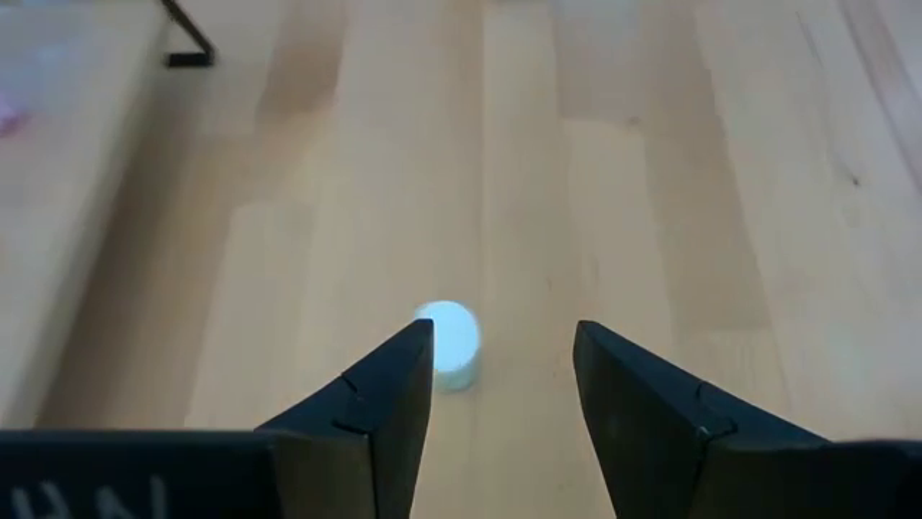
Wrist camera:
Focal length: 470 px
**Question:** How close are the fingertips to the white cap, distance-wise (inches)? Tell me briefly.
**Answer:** The distance separating the white cap from the fingertips is 2.3 in.

